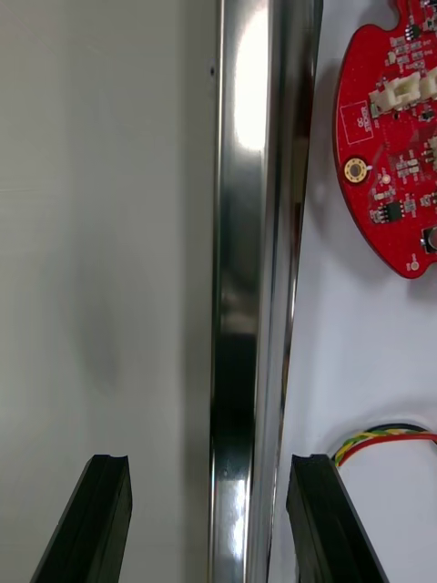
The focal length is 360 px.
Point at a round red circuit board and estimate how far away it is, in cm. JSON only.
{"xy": [391, 138], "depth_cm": 9.1}
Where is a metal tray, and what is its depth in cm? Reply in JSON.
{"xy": [246, 272], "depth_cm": 8.2}
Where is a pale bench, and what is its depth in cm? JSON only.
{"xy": [101, 227], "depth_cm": 11.0}
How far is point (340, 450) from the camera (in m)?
0.124
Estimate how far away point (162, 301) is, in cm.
11.6
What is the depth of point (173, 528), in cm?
13.7
